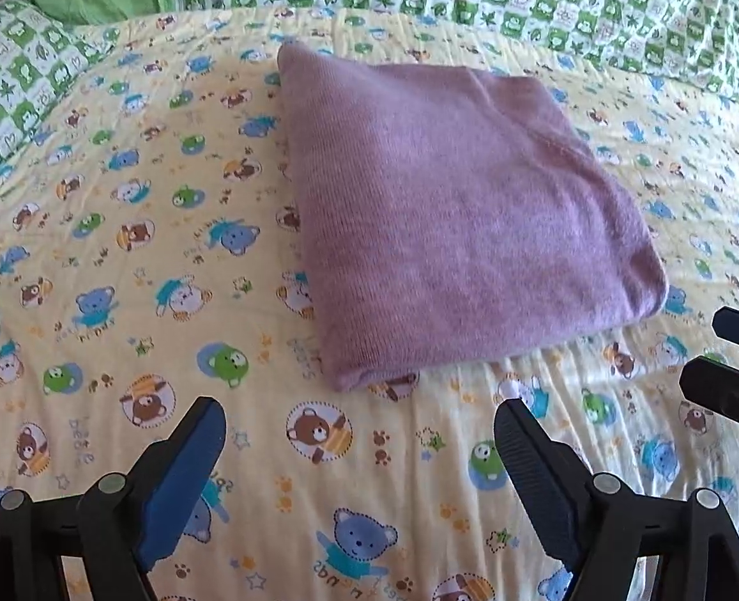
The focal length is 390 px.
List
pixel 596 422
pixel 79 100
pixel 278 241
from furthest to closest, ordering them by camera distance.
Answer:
pixel 79 100 > pixel 278 241 > pixel 596 422

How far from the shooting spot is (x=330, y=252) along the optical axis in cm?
18.7

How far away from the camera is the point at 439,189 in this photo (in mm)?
205

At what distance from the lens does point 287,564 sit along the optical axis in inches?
5.56

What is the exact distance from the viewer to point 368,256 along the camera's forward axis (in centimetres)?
18.3

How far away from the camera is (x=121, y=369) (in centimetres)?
18.3

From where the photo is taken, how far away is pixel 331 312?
0.179 m

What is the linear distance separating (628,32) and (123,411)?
779 millimetres

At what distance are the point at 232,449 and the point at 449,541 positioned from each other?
0.360 feet

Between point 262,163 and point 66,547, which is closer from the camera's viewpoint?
point 66,547

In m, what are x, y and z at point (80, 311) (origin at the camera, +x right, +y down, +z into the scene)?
(-0.182, 0.007, 0.200)

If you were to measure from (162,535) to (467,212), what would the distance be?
7.56 inches

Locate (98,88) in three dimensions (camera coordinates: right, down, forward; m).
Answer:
(-0.310, -0.243, 0.324)

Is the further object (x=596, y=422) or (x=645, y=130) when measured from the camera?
(x=645, y=130)

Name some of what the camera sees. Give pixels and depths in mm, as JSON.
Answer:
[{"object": "bed", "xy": [112, 263], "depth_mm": 227}]

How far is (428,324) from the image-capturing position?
176 mm

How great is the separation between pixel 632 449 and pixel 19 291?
42.1 cm

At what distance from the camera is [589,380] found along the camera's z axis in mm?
215
